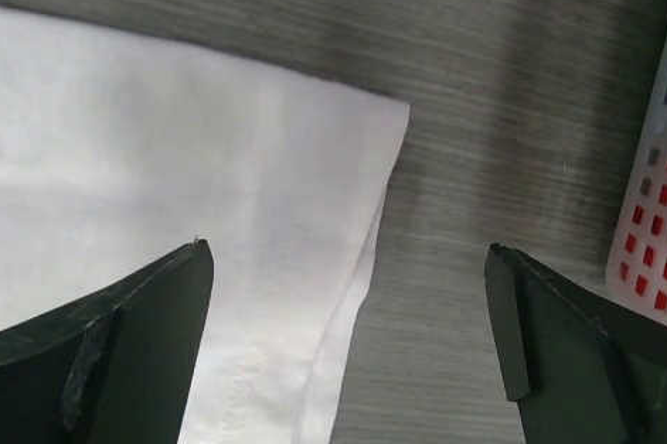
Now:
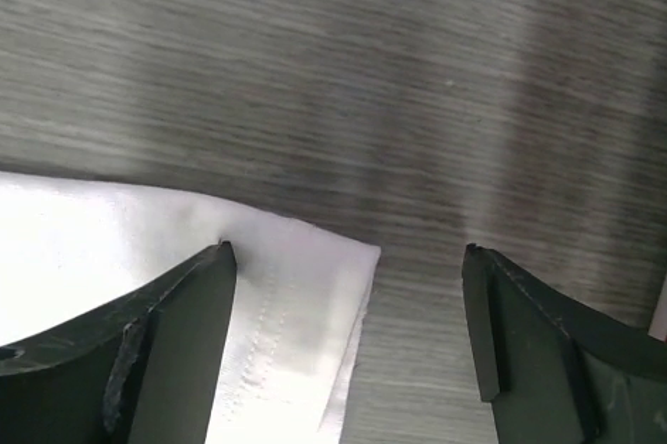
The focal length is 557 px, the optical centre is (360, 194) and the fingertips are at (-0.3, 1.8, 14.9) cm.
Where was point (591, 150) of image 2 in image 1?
[578, 33]
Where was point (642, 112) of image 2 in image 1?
[618, 1]
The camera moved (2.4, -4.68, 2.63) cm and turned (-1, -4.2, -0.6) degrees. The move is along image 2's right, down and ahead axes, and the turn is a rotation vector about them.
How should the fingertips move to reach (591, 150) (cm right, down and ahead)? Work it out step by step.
In image 1: (578, 33)
Lens distortion: small
Without the rotation = (578, 33) rotated by (1, 4.2, 0.6) degrees = (630, 20)
Parallax in y = 20 - 150 = -130 px
Pixels from centre = 20 - 194 = -174 px
Depth = (focal length · move down - pixels from centre · move ahead) / parallax = (557 · (-4.68) - (-174) · 2.63) / (-130) = (-2606.76 - (-457.62)) / (-130) = -2149.14 / (-130) = 16.5 cm
Right of the camera = (x - centre x) · depth / focal length = (591 - 360) · 16.5 / 557 = 6.8 cm
Down from the camera = (y - centre y) · depth / focal length = (150 - 194) · 16.5 / 557 = -1.3 cm
From the fingertips = (right, down, depth) - fingertips = (6.8, -1.3, 16.5) - (-0.3, 1.8, 14.9) = (7.1, -3.1, 1.6) cm
Between the fingers? no
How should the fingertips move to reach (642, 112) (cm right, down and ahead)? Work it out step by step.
In image 1: (618, 1)
Lens distortion: small
Without the rotation = (618, 1) rotated by (1, 4.2, 0.6) degrees = (673, -15)
Parallax in y = -15 - 112 = -127 px
Pixels from centre = -15 - 194 = -209 px
Depth = (focal length · move down - pixels from centre · move ahead) / parallax = (557 · (-4.68) - (-209) · 2.63) / (-127) = (-2606.76 - (-549.67)) / (-127) = -2057.09 / (-127) = 16.2 cm
Right of the camera = (x - centre x) · depth / focal length = (642 - 360) · 16.2 / 557 = 8.2 cm
Down from the camera = (y - centre y) · depth / focal length = (112 - 194) · 16.2 / 557 = -2.4 cm
From the fingertips = (right, down, depth) - fingertips = (8.2, -2.4, 16.2) - (-0.3, 1.8, 14.9) = (8.5, -4.2, 1.3) cm
Between the fingers? no
